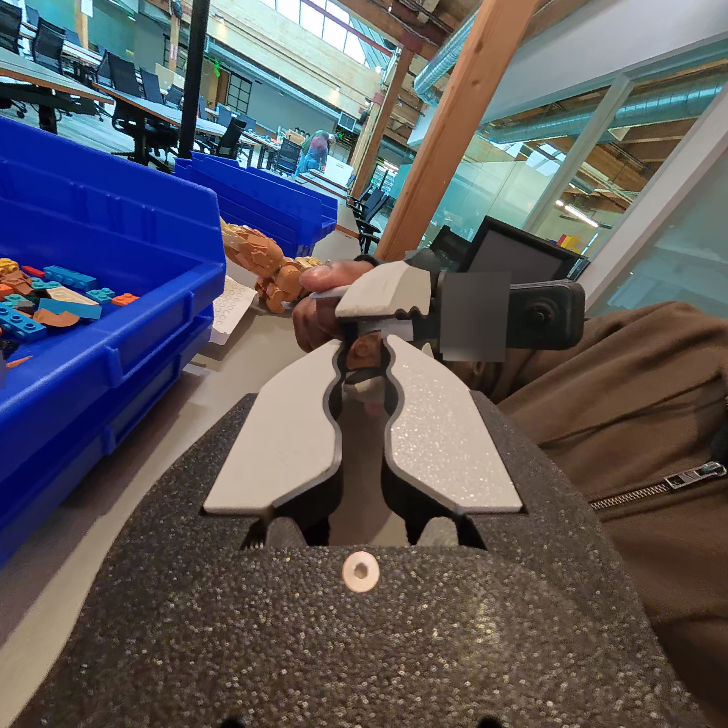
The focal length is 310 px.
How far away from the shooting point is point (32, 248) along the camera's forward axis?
0.238m

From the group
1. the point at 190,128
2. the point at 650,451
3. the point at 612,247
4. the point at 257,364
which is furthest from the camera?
the point at 612,247

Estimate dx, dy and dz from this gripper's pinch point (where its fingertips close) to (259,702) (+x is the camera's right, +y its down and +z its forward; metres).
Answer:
(-0.012, 0.051, -0.106)

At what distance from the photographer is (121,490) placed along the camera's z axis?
0.184m

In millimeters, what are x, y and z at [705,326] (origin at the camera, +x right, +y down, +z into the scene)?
(322, -35, 288)

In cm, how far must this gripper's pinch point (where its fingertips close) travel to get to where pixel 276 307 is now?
32.1

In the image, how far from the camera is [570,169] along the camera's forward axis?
8.193 feet

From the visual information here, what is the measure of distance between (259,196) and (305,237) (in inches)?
4.82

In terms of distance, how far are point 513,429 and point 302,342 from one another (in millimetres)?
187

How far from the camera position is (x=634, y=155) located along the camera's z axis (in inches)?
147.19

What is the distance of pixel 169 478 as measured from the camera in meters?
0.069

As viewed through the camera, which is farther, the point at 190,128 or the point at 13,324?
the point at 190,128

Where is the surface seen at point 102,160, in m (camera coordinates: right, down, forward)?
(-0.182, -0.142, 0.213)

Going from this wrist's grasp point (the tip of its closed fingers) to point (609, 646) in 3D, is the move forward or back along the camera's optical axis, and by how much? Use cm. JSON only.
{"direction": "back", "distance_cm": 10.2}

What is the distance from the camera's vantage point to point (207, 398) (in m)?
0.266

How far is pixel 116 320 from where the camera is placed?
5.91 inches

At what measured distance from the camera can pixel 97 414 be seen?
0.517ft

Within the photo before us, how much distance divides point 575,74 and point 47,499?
424.2 cm

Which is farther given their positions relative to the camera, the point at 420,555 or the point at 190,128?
the point at 190,128

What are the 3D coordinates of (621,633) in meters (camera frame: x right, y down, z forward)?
(0.039, 0.041, 0.046)

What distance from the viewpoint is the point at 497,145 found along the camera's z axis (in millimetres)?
4239

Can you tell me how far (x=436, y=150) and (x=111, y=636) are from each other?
1.764 metres

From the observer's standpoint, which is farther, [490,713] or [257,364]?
[257,364]

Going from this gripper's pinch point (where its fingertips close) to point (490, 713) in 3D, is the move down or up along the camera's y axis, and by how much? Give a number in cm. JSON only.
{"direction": "down", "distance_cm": 5.2}

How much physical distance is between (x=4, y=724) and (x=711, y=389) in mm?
449

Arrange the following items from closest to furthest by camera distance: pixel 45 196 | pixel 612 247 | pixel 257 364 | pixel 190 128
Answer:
pixel 45 196 < pixel 257 364 < pixel 190 128 < pixel 612 247

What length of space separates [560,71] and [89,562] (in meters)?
4.584
